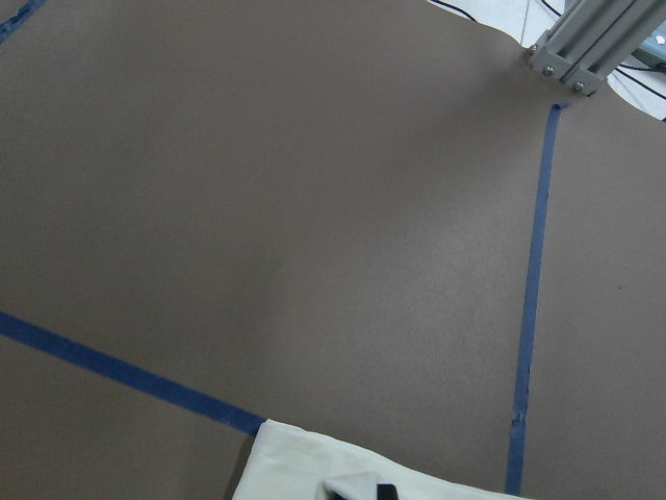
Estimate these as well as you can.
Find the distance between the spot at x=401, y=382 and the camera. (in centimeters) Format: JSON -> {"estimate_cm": 28.6}
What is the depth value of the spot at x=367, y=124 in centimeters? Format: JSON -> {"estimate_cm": 36.7}
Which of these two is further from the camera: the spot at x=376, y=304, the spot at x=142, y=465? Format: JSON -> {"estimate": "spot at x=376, y=304"}
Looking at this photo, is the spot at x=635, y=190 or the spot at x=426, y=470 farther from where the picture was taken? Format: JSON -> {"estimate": "spot at x=635, y=190"}
